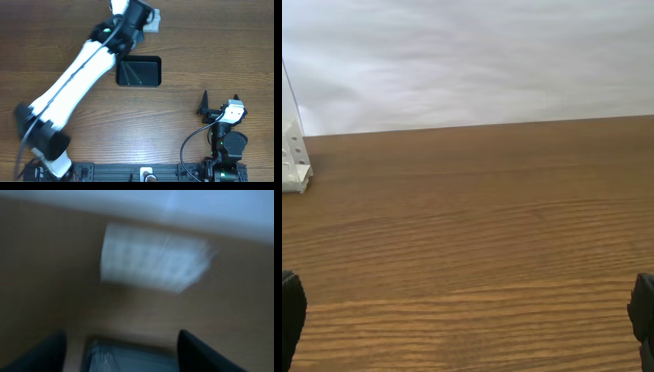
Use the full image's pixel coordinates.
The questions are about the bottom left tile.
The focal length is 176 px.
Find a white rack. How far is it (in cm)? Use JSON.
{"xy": [153, 263], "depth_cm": 42.0}
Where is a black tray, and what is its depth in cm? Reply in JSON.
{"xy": [124, 358], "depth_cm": 33.7}
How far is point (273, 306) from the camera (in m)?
0.407
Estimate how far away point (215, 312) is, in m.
0.390
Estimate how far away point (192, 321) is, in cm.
37.8
